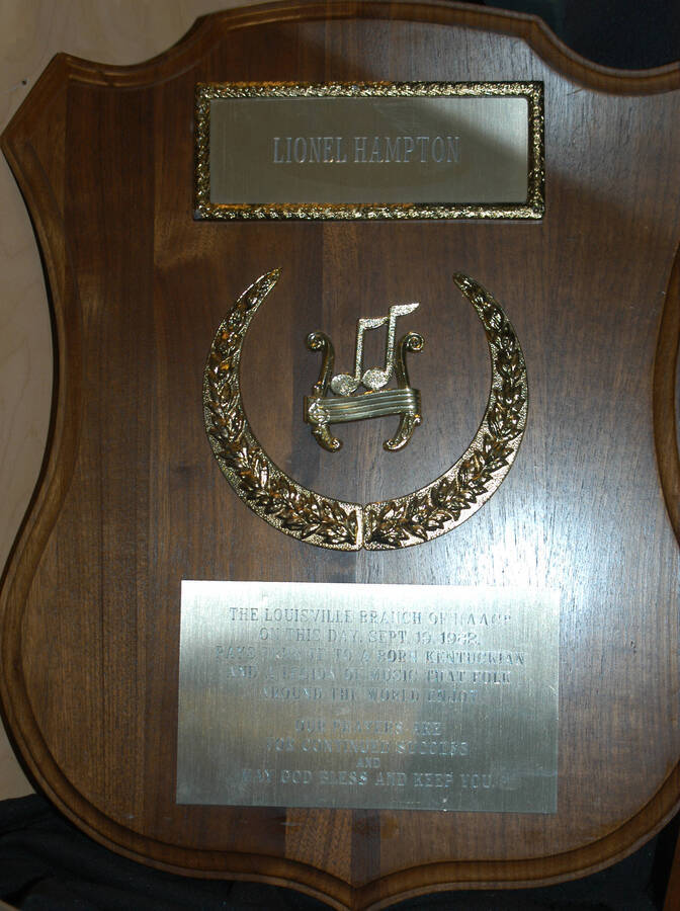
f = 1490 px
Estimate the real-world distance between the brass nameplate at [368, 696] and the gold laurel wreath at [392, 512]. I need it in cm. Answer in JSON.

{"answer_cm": 6.1}

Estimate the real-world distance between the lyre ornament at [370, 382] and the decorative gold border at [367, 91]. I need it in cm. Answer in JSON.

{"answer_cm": 9.9}

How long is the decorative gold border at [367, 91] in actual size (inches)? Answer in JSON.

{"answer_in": 4.6}

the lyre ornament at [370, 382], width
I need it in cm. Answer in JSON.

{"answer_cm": 4.7}

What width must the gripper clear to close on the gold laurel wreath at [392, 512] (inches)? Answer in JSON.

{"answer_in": 4.0}

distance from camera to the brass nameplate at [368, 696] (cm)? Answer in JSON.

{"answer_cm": 49.1}

